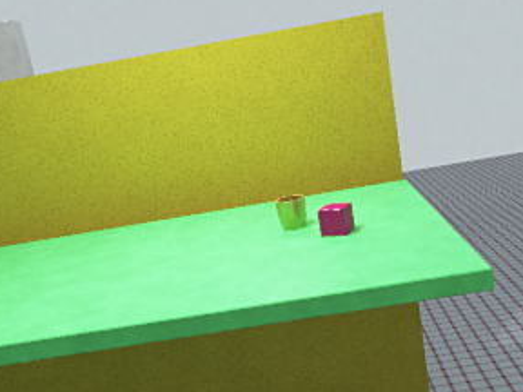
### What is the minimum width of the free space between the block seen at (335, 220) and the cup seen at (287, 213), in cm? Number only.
6.1

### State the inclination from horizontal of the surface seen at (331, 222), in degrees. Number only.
90

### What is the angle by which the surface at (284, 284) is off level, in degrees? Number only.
0

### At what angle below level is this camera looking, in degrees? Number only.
10

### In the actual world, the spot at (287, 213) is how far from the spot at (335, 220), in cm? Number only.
12.1

